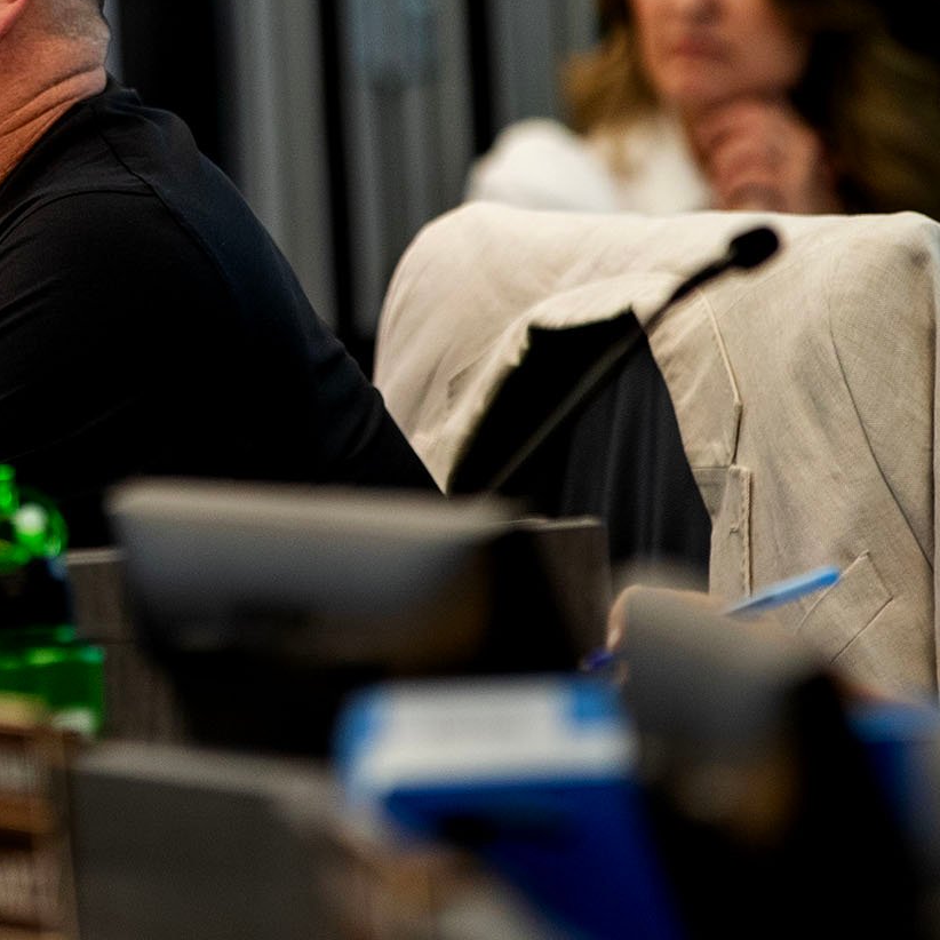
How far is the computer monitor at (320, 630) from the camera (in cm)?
426.8
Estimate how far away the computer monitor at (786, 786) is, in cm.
350.0
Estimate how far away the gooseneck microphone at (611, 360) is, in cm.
539.2
